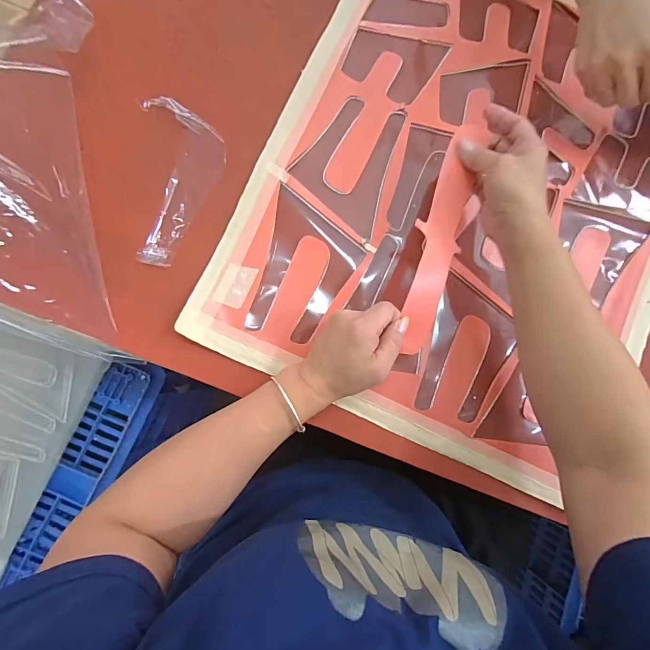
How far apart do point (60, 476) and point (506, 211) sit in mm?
768

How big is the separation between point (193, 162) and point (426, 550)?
0.43 m

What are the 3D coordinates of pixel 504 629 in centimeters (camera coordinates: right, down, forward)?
(11.9, 20.1, 22.7)

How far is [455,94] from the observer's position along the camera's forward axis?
1.395 ft

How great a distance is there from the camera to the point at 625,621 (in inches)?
7.95

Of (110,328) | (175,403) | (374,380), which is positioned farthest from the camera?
(175,403)

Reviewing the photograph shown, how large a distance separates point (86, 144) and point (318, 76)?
251mm

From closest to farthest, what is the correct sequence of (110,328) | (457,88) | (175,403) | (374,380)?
(374,380), (110,328), (457,88), (175,403)

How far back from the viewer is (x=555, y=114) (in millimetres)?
426

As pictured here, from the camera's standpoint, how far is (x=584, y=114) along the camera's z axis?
0.42m

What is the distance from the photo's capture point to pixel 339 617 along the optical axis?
0.21 meters

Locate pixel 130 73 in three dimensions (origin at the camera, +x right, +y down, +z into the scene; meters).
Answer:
(-0.199, -0.259, 0.395)

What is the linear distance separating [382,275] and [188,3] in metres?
0.38

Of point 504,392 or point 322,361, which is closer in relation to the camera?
point 322,361

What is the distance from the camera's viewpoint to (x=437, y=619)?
0.727ft

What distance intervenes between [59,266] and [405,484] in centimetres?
45.0

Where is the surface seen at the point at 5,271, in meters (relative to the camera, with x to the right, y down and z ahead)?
(-0.314, -0.052, 0.376)

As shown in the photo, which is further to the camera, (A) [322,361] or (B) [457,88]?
(B) [457,88]

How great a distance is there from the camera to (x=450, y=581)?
0.25 m

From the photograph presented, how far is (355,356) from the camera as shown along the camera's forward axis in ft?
1.03

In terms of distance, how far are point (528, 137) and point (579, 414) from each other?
0.25 meters

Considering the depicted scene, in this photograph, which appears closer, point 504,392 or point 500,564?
point 504,392

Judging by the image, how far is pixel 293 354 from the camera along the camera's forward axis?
37.5 centimetres
